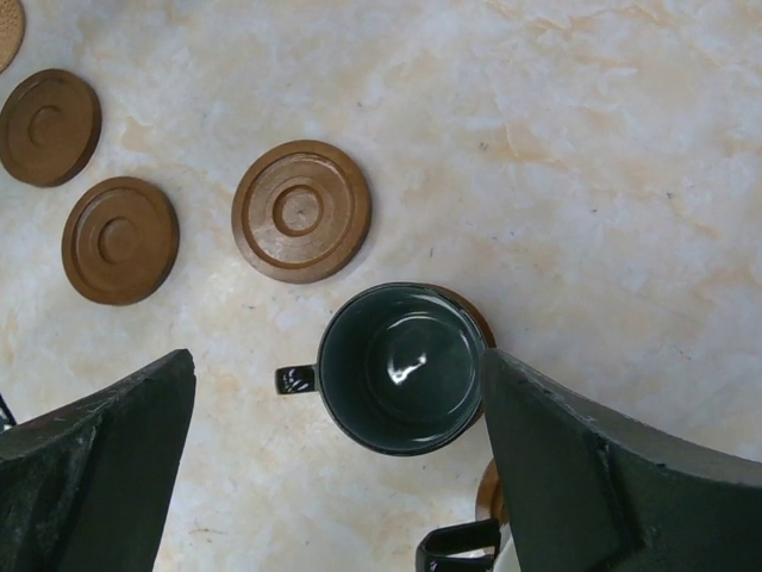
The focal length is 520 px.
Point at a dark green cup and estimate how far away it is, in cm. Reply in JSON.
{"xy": [407, 336], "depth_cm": 34.3}
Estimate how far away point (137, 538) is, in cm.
10.6
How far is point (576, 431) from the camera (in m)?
0.089
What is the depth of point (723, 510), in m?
0.055
